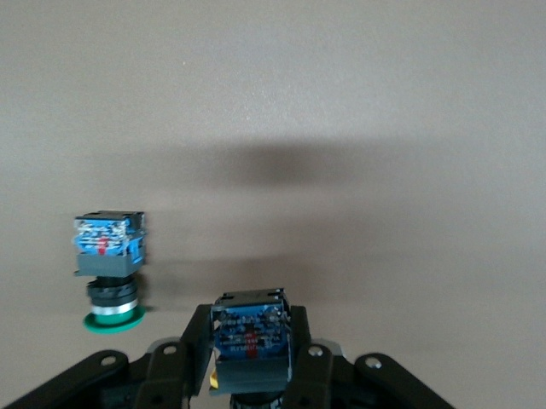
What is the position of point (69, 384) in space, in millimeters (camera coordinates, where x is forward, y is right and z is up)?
(98, -62, -54)

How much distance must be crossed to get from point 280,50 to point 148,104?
0.09 m

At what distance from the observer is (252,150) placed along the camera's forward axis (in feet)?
0.72

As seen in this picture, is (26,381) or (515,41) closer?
(515,41)

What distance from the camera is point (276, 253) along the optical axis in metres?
0.23

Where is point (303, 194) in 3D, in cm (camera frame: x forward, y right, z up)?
(22.4, 1.9, 0.8)

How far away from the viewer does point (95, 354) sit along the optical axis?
0.11 meters

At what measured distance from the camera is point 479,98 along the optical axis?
0.21 meters

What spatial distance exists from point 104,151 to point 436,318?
262mm

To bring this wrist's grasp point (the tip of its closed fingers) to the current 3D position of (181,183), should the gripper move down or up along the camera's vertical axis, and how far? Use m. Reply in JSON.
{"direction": "up", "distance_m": 0.075}

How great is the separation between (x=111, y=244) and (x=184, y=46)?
0.13m

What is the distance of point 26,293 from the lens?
0.25 m

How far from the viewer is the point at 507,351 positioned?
0.792 feet

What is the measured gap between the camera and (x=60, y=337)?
0.829 ft

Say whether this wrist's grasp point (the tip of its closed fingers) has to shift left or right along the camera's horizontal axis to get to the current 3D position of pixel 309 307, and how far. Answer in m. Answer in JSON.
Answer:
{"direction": "right", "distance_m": 0.036}

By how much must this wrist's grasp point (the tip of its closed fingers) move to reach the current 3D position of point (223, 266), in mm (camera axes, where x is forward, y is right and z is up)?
(72, -26, 17)

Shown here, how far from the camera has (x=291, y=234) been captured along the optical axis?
229 millimetres

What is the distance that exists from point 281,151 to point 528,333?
0.731 ft

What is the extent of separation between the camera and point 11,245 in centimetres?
23.9

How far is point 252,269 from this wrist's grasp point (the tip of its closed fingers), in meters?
0.07

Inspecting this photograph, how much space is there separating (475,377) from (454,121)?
0.625ft

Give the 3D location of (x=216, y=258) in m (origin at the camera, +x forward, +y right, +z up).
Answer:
(0.235, -0.042, -0.038)

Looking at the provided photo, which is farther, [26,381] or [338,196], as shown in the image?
[26,381]

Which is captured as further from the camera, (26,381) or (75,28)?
(26,381)

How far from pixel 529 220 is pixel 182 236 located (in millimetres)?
238
